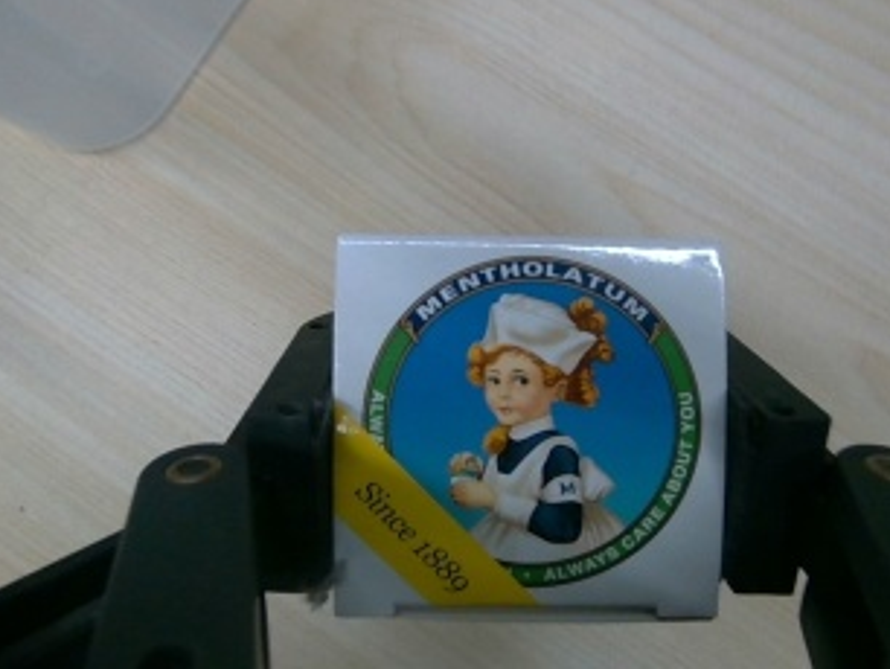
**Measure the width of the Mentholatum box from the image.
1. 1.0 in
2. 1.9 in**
2

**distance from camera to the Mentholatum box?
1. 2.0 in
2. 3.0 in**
2

